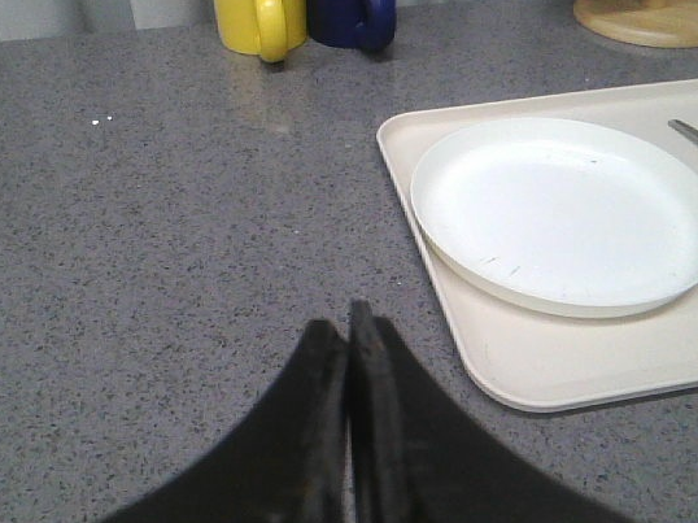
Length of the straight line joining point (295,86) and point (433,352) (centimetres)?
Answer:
About 30.9 centimetres
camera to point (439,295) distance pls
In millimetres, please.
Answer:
About 349 millimetres
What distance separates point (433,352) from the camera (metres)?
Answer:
About 0.335 metres
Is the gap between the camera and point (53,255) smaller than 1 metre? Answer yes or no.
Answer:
Yes
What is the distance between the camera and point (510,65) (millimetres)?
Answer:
About 572 millimetres
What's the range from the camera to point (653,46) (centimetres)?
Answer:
About 59.0 centimetres
